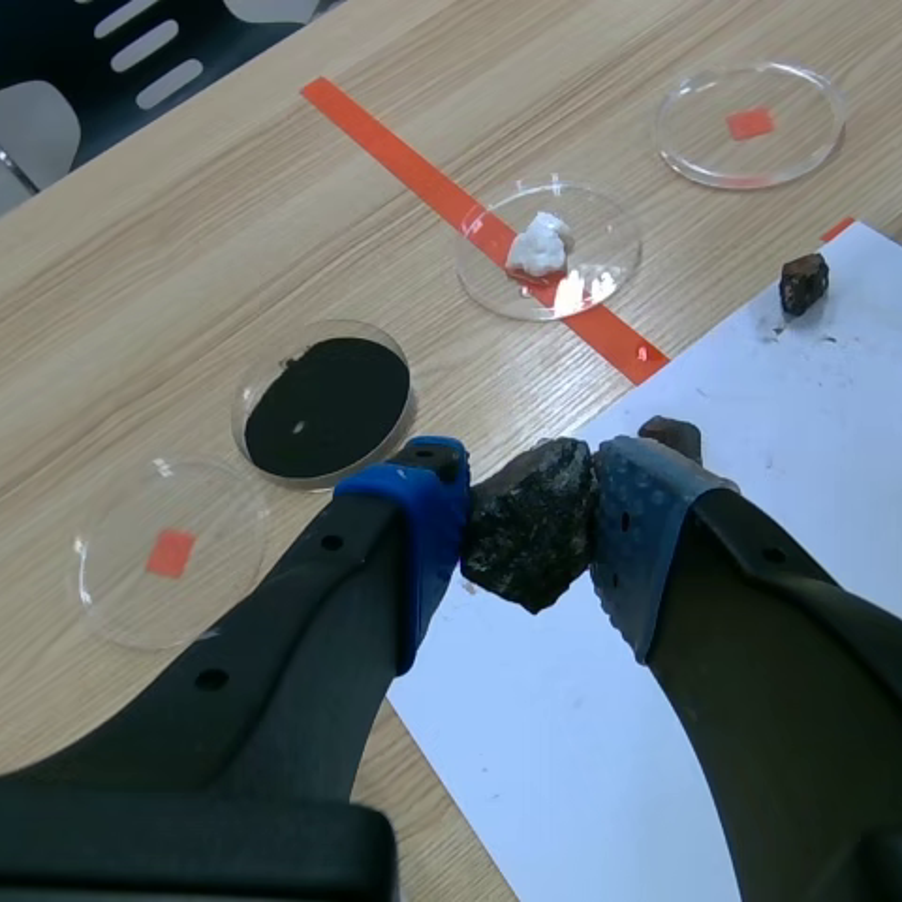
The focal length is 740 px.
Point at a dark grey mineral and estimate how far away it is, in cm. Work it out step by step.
Location: (528, 544)
Edges: (471, 513), (590, 530)
Apparent size = sqrt((590 - 471)**2 + (530 - 513)**2) = 120 px
Actual size ~ 2.1 cm
Distance = focal length * actual size / apparent size = 740 * 2.1 / 120 = 12.9 cm
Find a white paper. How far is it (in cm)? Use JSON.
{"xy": [880, 421], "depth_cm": 28.7}
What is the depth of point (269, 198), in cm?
43.0
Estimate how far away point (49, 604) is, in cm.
32.6
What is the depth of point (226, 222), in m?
0.427
